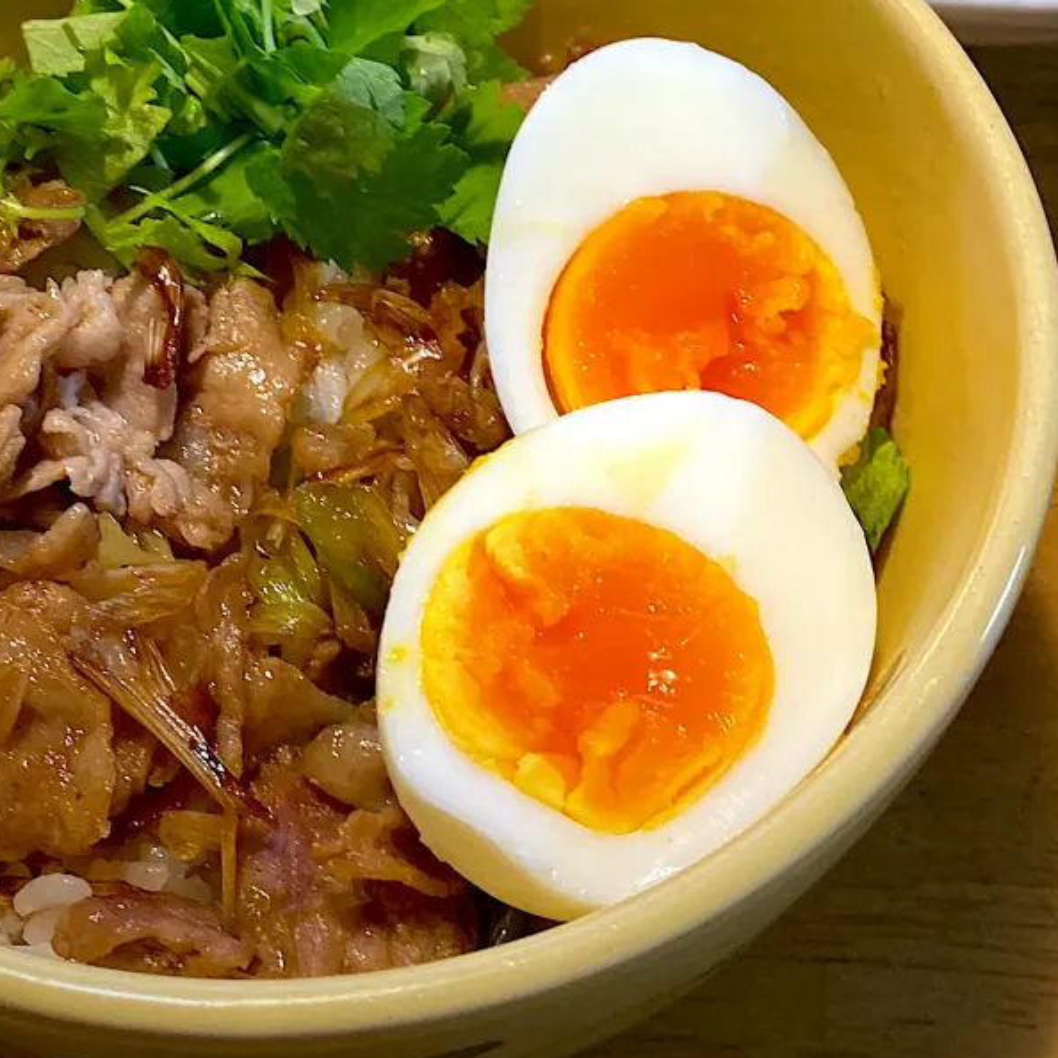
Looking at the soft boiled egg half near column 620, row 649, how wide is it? 1.7 inches
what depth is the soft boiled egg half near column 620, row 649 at 9.1 inches
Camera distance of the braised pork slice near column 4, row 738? 9.2 inches
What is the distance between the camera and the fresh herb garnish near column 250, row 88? 10.4 inches
